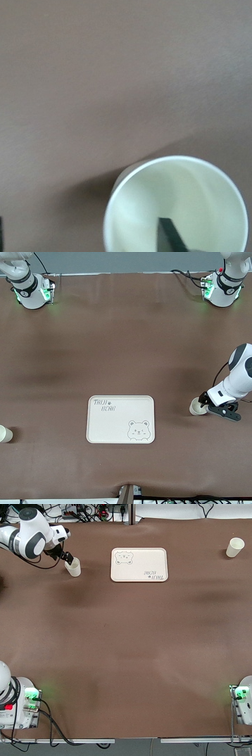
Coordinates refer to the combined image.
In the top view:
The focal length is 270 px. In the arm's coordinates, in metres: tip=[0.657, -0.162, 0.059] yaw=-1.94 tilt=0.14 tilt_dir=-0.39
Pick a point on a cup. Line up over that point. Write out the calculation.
Cup: at (200, 198)
Going straight down, the gripper lands at: (84, 209)
Error right in the picture ≈ 0.083 m
Error up in the picture ≈ 0.015 m
Picture right, in the arm's axes = (cos(yaw), sin(yaw)) = (cos(-1.94), sin(-1.94)) = (-0.361, -0.933)
Picture up, in the arm's axes = (-sin(yaw), cos(yaw)) = (0.933, -0.361)
Move = error right × picture right + error up × picture up = 0.083 × (-0.361, -0.933) + 0.015 × (0.933, -0.361) = (-0.016, -0.083) m
Goal = tip + move = (0.657, -0.162) + (-0.016, -0.083) = (0.641, -0.245) m
Length of the move = √((-0.016)² + (-0.083)²) = 0.085 m
Lined up before moving (within 0.02 m)? 0.085 ≥ 0.02, so no
